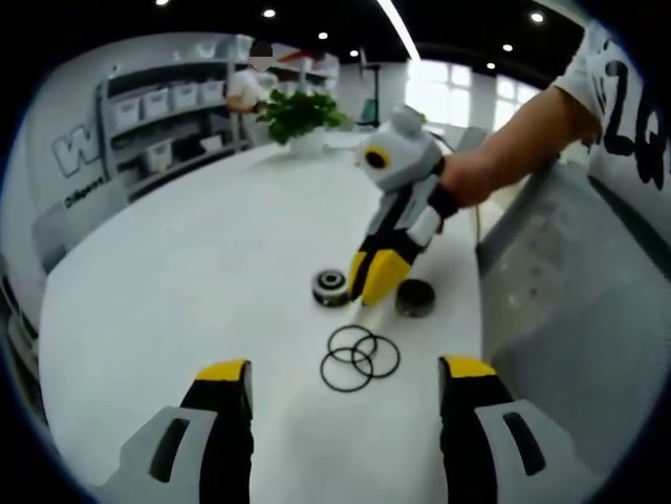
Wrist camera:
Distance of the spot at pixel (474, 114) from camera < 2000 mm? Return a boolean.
false
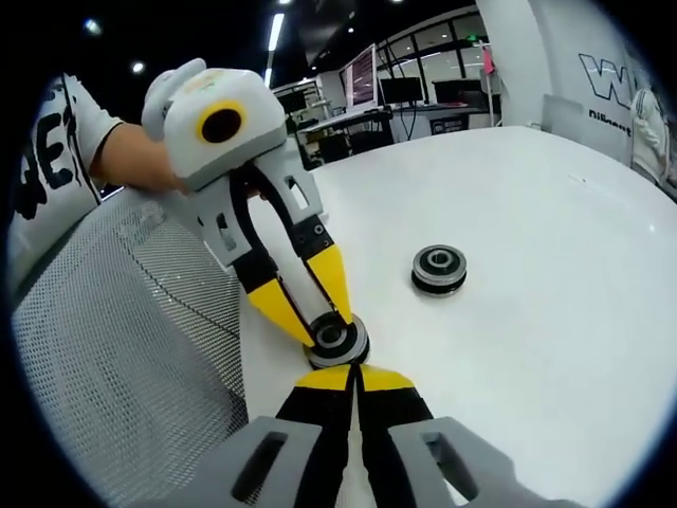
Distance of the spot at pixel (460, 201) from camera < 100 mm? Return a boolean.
false
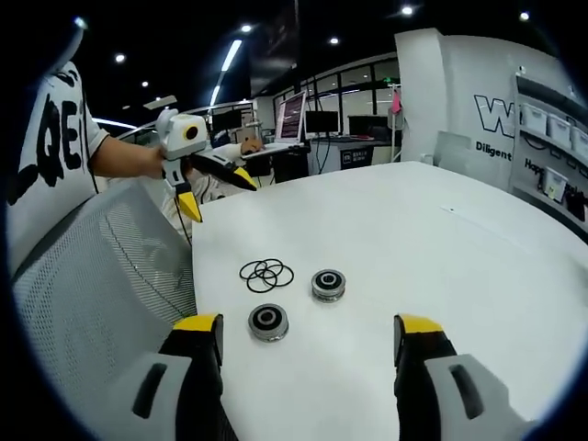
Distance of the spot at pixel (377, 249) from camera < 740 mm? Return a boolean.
true
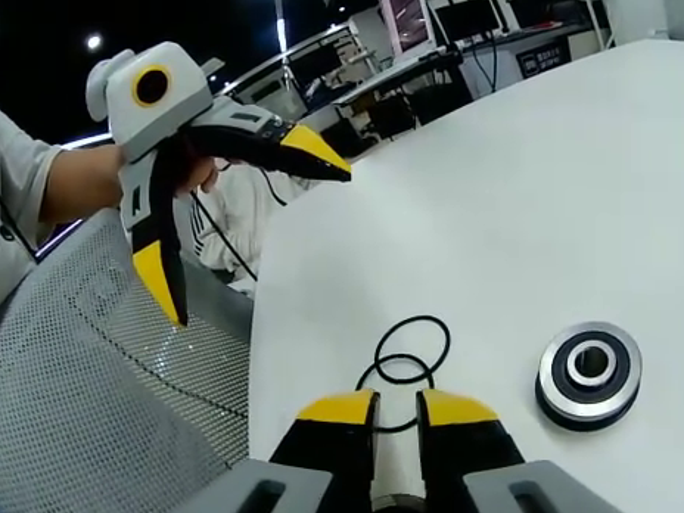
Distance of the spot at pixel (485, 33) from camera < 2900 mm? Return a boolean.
true
